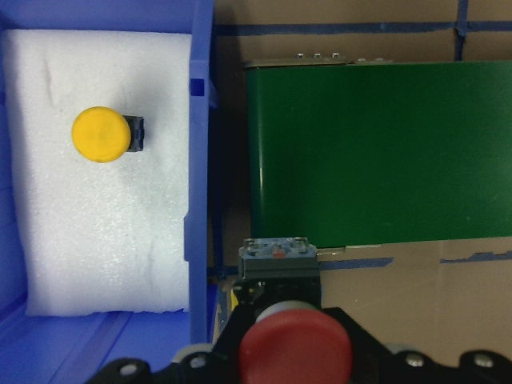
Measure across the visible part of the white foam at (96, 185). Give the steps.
Real size ~ 23.7 cm
Opposite edges: (96, 31), (96, 310)
Apparent size = 310 - 31 = 279 px
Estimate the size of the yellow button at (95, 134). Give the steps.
Real size ~ 4.1 cm
Opposite edges: (72, 134), (130, 134)
Apparent size = 130 - 72 = 58 px
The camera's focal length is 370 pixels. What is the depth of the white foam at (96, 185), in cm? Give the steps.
Depth = focal length * real size / apparent size = 370 * 23.7 / 279 = 31.4 cm
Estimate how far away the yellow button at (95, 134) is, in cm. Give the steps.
Depth = focal length * real size / apparent size = 370 * 4.1 / 58 = 26.2 cm
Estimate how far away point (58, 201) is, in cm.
30.9
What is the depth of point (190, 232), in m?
0.230
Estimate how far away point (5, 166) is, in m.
0.295
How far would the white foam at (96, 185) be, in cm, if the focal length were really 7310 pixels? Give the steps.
Depth = focal length * real size / apparent size = 7310 * 23.7 / 279 = 621.0 cm
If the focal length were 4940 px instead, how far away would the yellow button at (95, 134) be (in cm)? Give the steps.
Depth = focal length * real size / apparent size = 4940 * 4.1 / 58 = 349.2 cm
